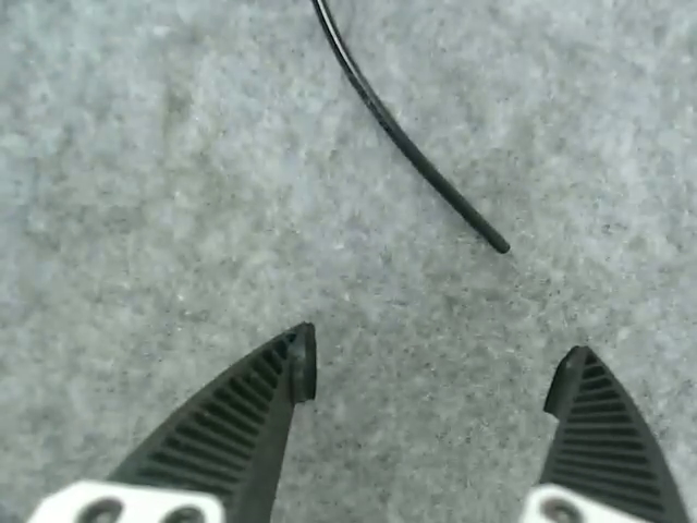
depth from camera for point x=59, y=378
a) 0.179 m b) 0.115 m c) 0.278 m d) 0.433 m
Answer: b
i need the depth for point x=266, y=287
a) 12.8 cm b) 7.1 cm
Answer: a
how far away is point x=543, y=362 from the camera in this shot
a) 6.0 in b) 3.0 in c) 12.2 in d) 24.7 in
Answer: a
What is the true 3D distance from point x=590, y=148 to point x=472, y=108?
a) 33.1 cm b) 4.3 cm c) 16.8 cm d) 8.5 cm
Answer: b
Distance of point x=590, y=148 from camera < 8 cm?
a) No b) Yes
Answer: a
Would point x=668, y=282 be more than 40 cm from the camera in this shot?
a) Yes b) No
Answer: b
